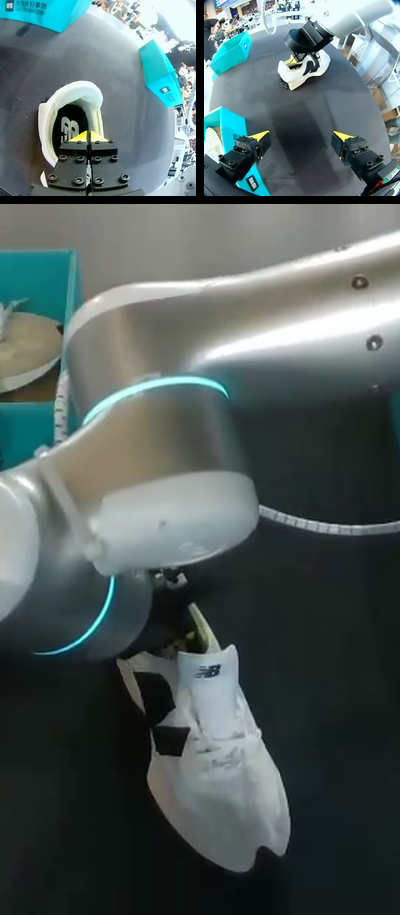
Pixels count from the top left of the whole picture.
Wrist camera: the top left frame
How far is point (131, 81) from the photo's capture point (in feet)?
1.133

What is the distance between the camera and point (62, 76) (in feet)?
0.658

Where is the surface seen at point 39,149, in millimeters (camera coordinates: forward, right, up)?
(134, -109, -101)

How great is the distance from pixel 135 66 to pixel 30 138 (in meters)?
0.469

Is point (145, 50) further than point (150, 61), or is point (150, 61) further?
point (145, 50)

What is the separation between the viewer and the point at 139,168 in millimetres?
261

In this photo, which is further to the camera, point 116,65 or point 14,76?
point 116,65

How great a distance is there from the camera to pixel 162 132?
0.416 m

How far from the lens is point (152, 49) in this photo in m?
0.406

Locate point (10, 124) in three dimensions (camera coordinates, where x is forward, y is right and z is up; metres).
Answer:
(0.114, -0.163, -0.052)

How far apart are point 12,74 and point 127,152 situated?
14.73 inches

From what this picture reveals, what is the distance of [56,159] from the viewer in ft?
0.252

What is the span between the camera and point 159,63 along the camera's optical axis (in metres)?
0.348

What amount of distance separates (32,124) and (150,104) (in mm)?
442

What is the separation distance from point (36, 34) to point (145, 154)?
0.567m

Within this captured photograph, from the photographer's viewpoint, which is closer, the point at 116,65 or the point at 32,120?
the point at 32,120

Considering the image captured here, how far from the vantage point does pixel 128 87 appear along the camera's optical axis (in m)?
0.324
